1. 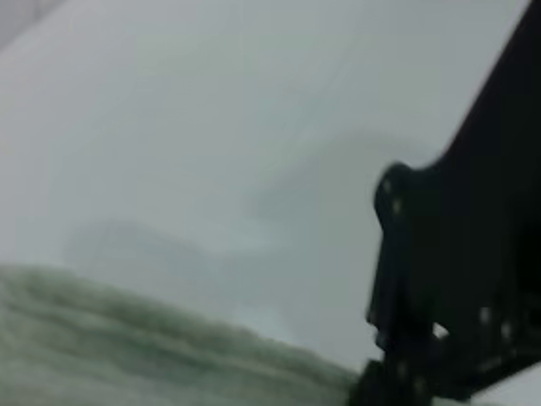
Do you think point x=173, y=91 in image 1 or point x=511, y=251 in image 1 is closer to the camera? Point x=511, y=251 in image 1
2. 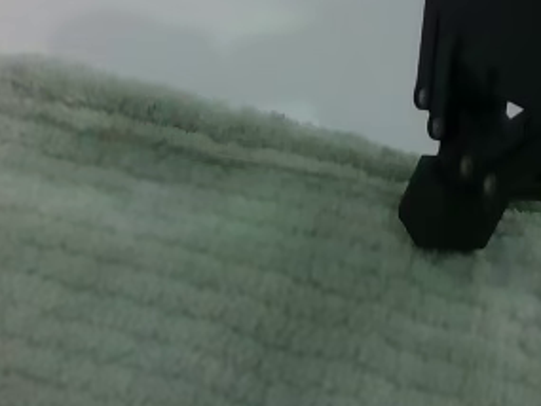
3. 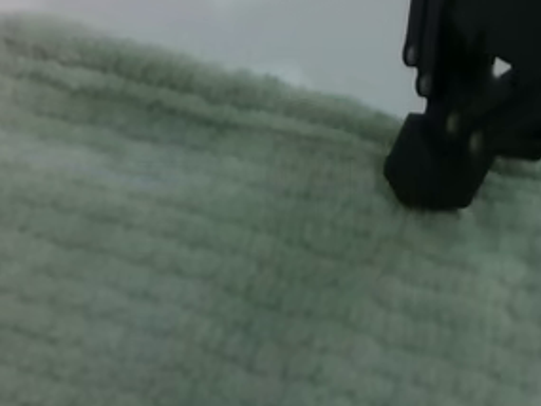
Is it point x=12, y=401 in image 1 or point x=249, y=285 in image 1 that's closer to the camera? Point x=12, y=401 in image 1
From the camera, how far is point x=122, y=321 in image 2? About 27.4 cm
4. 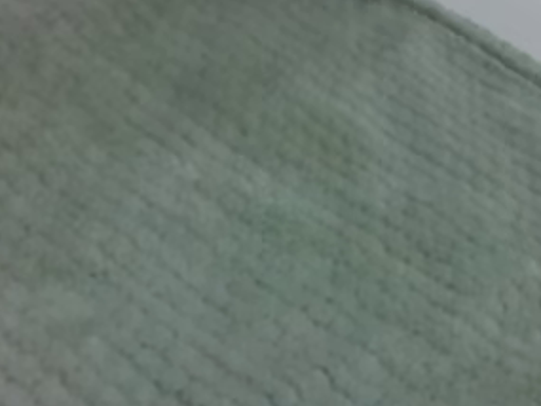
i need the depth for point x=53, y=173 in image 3 About 29.9 cm
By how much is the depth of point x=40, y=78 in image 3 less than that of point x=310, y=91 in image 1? 23.3 cm
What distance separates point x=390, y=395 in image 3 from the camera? About 25.3 cm
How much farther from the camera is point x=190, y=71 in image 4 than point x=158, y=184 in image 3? 9.2 cm
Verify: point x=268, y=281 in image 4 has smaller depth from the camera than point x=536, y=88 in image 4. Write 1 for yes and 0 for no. 1
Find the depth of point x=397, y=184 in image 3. About 28.9 cm
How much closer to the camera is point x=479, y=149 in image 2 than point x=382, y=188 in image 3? 4.2 cm
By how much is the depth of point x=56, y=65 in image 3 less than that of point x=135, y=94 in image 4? 5.0 cm
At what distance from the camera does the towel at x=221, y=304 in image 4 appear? About 31.8 cm
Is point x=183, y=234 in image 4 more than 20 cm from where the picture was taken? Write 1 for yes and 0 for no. 1
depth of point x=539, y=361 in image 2 About 26.4 cm
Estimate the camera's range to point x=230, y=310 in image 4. About 31.8 cm
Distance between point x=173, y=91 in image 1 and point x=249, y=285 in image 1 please About 14.8 cm
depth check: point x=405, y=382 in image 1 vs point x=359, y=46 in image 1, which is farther Point x=359, y=46 in image 1
